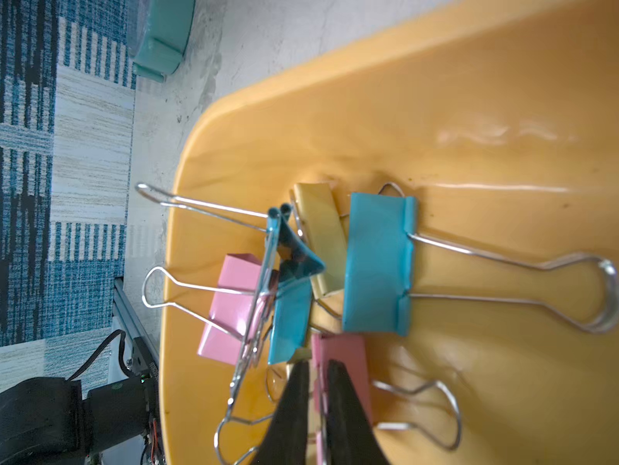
Now determine: the pink folding binder clip at (341, 350) or the shallow yellow-orange plastic storage box at (472, 101), which is farther from the camera? -> the pink folding binder clip
Now determine: the surface at (94, 174) or the surface at (39, 445), which is farther from the camera? -> the surface at (94, 174)
Now determine: the surface at (194, 91) or the surface at (169, 76), which is farther from the camera? -> the surface at (169, 76)
Now determine: the surface at (56, 264) or the surface at (592, 408), which is farther from the camera? -> the surface at (56, 264)
Is the surface at (90, 235) less than 10 inches away from where the picture was taken? Yes or no? -> no
What's the straight distance from the pink folding binder clip at (341, 350) over to the shallow yellow-orange plastic storage box at (472, 101)? No need to be exact. -> about 3 inches
